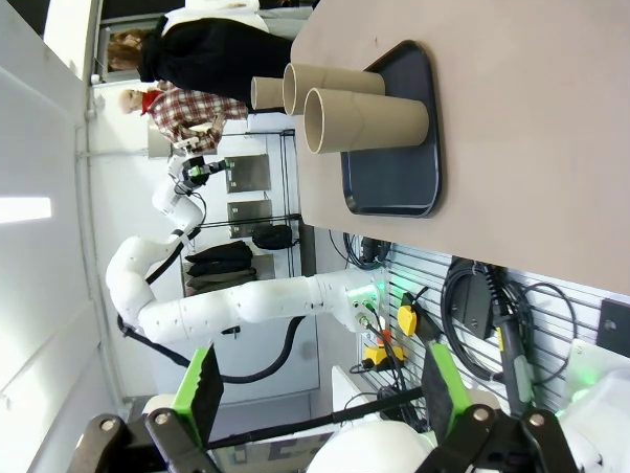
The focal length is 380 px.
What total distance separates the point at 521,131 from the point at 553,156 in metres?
0.048

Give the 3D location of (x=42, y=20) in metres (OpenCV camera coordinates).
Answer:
(-3.124, -2.541, 3.029)

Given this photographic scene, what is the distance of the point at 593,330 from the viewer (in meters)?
0.390

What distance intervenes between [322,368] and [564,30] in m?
4.351

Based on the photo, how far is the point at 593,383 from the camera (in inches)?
14.74

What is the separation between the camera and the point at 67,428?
2415 mm

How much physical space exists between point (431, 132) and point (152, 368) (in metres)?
4.638

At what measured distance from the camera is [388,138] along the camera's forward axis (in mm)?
490

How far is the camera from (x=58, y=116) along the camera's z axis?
301.9cm

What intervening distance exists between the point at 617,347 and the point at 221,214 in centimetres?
426.1

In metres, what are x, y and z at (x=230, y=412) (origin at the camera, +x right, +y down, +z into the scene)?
(-1.012, 2.112, 4.138)

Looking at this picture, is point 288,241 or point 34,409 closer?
point 34,409

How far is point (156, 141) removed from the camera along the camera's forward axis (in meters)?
4.045

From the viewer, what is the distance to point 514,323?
0.505m

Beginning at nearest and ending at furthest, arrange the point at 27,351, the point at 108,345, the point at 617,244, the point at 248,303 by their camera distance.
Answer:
the point at 617,244 → the point at 248,303 → the point at 27,351 → the point at 108,345

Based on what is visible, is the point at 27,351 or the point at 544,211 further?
the point at 27,351

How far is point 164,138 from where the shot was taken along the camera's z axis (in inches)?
160.06

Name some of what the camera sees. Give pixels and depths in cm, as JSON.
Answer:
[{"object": "tray cups", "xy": [367, 117], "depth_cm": 46.0}]
